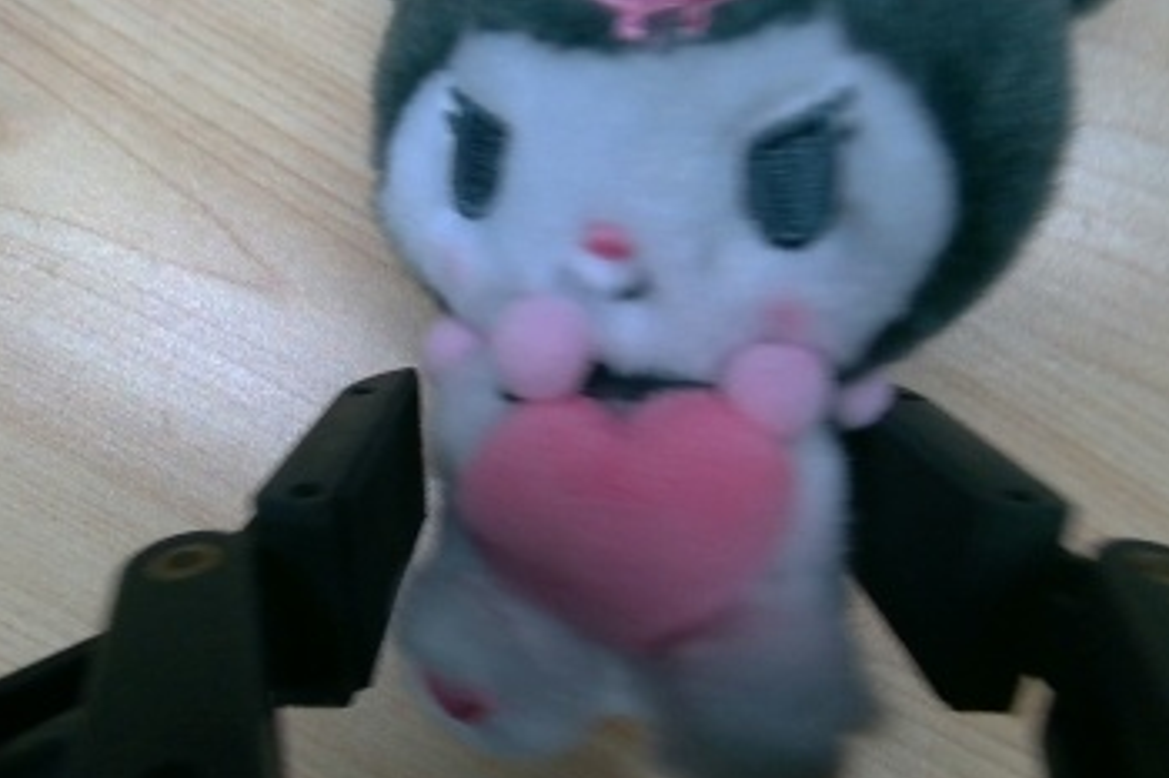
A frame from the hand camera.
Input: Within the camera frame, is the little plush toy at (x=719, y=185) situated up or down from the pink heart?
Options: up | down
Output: up
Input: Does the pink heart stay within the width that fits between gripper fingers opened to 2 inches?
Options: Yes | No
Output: Yes
